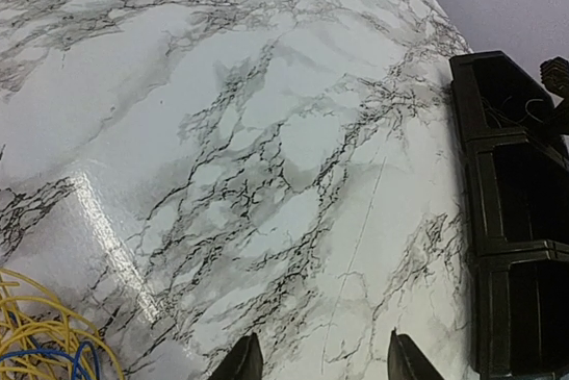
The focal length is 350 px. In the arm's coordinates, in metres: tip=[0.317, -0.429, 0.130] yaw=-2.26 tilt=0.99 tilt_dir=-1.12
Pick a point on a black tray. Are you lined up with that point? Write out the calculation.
Black tray: pixel (523, 246)
Where the gripper would land if it went straight down: (218, 334)
Error right in the picture ≈ 0.245 m
Error up in the picture ≈ 0.059 m
Picture right, in the arm's axes = (cos(yaw), sin(yaw)) = (cos(-2.26), sin(-2.26)) = (-0.636, -0.772)
Picture up, in the arm's axes = (-sin(yaw), cos(yaw)) = (0.772, -0.636)
Move = error right × picture right + error up × picture up = 0.245 × (-0.636, -0.772) + 0.059 × (0.772, -0.636) = (-0.110, -0.227) m
New position = tip + move = (0.317, -0.429) + (-0.110, -0.227) = (0.207, -0.656) m
Distance to move = √((-0.110)² + (-0.227)²) = 0.252 m
Lined up (within 0.02 m)? 0.252 ≥ 0.02, so no
